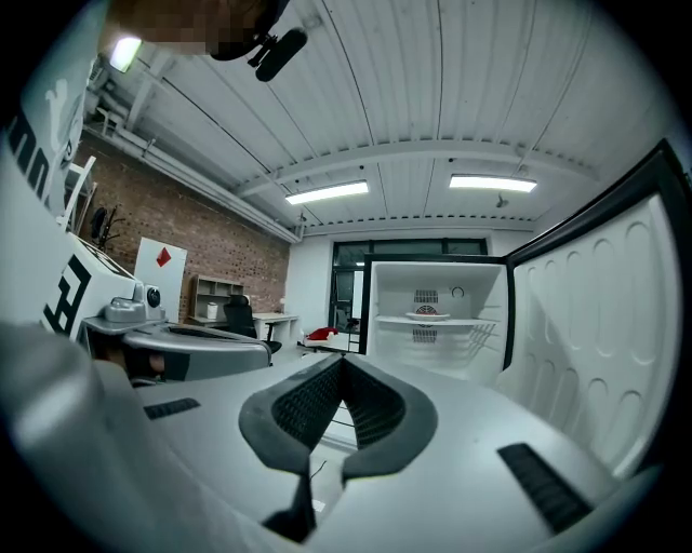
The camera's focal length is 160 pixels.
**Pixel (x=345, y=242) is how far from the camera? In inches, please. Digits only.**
159.1

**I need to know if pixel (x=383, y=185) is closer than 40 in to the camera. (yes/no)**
no

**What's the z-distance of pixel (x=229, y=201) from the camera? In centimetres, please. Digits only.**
214.9

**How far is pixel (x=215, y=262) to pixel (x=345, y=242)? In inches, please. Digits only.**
111.9

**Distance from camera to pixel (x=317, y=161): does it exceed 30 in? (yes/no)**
yes

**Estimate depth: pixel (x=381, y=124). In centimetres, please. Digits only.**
131.9

